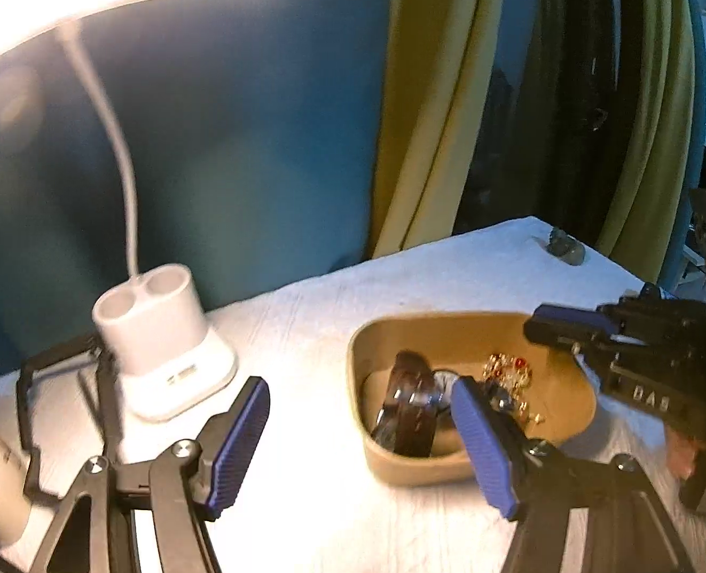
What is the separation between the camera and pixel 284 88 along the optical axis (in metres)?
0.245

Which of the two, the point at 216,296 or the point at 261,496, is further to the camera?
the point at 216,296

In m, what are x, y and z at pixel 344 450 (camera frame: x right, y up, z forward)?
(-0.006, -0.113, 0.206)

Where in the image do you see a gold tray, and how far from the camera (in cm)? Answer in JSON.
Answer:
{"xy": [363, 359], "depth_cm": 23.5}

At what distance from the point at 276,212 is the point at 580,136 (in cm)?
95.6

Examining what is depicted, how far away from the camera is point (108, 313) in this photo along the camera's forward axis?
208 mm

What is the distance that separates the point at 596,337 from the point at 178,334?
29.8 centimetres

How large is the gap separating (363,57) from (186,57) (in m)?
0.176

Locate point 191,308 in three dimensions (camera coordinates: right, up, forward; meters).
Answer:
(-0.135, -0.018, 0.251)

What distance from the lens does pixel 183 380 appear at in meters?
0.232

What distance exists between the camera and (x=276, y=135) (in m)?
0.266

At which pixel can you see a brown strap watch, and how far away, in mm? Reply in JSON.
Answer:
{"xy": [411, 413], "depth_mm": 161}

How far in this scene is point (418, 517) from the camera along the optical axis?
0.537 feet

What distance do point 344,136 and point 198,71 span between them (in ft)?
0.534

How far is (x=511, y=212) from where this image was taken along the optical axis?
3.585 feet

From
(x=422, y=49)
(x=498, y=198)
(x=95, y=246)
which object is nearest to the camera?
(x=95, y=246)

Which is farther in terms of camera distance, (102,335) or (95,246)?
(95,246)

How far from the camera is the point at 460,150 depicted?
1.158 ft

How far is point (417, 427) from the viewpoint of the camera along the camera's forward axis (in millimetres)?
160
